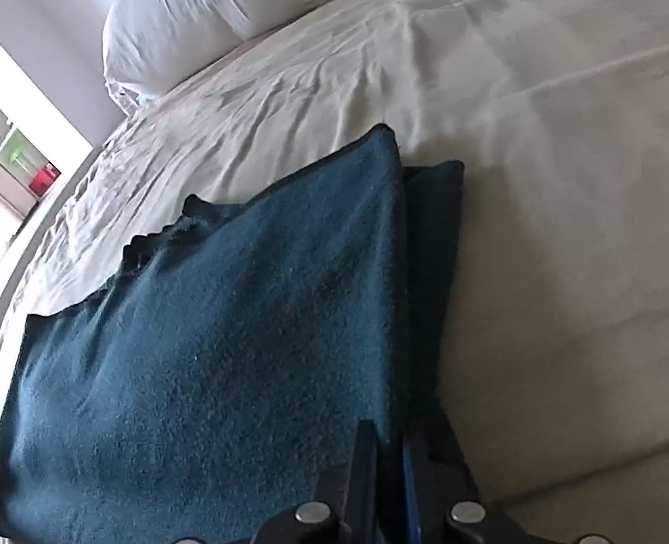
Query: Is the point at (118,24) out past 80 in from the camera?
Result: No
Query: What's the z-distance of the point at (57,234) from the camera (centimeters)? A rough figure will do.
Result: 76 cm
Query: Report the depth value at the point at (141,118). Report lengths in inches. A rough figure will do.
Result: 41 in
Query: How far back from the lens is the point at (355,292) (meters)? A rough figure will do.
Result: 0.18 m
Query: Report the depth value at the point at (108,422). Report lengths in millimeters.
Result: 223 mm
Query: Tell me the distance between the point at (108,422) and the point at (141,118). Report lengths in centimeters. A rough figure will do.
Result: 106 cm
